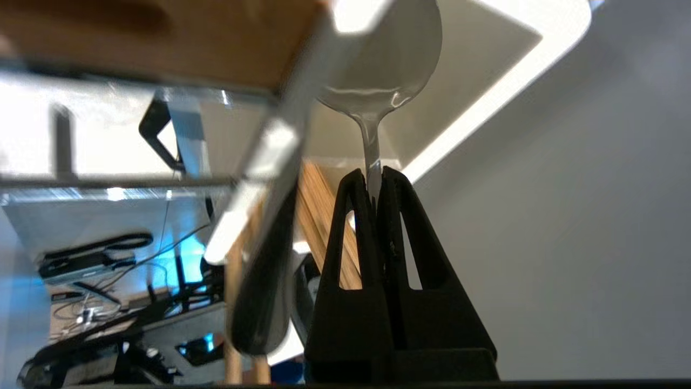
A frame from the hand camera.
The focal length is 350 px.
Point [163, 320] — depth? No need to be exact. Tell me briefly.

Maybe 0.36 m.

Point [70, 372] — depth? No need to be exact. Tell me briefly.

Maybe 0.36 m.

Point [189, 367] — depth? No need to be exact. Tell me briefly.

Maybe 0.42 m.

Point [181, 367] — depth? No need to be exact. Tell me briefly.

Maybe 0.42 m.

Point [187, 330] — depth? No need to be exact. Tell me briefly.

Maybe 0.38 m.

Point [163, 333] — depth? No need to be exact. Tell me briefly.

Maybe 0.37 m.

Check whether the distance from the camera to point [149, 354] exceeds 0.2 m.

yes

